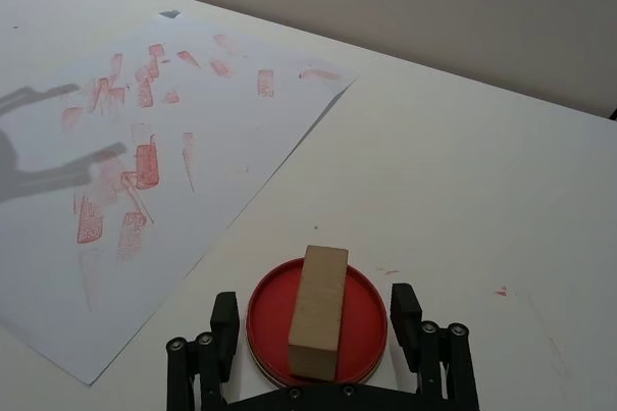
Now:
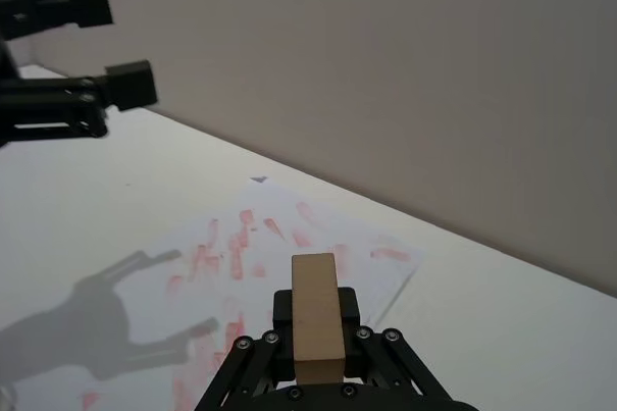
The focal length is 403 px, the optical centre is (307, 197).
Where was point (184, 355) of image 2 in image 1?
[86, 177]
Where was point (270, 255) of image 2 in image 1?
[184, 82]
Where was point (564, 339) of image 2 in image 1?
[497, 135]
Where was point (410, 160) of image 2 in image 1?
out of view
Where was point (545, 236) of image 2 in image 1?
[481, 45]
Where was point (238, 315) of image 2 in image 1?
[149, 138]
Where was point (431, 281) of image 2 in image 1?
[364, 96]
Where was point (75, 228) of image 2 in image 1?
out of view
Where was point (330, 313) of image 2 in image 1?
moved
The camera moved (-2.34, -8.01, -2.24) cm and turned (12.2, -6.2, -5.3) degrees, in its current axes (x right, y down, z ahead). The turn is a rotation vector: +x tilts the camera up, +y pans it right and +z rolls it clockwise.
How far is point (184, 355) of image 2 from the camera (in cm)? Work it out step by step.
Same point in image 1: (86, 177)
Lens distortion: small
Corrected for the turn = (86, 177) rotated by (-12.2, 6.2, 5.3) degrees = (137, 245)
Disparity in y = 245 - 355 = -110 px
Pixels from centre = 245 - 197 = 48 px
Depth = (focal length × move down - pixels from centre × move ahead) / disparity = (403 × (-8.01) - 48 × (-2.24)) / (-110) = (-3228.03 - (-107.52)) / (-110) = -3120.51 / (-110) = 28.4 cm
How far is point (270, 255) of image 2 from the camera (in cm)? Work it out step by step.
Same point in image 1: (184, 82)
Lens distortion: small
Corrected for the turn = (184, 82) rotated by (-12.2, 6.2, 5.3) degrees = (241, 164)
Disparity in y = 164 - 255 = -91 px
Pixels from centre = 164 - 197 = -33 px
Depth = (focal length × move down - pixels from centre × move ahead) / disparity = (403 × (-8.01) - (-33) × (-2.24)) / (-91) = (-3228.03 - 73.92) / (-91) = -3301.95 / (-91) = 36.3 cm
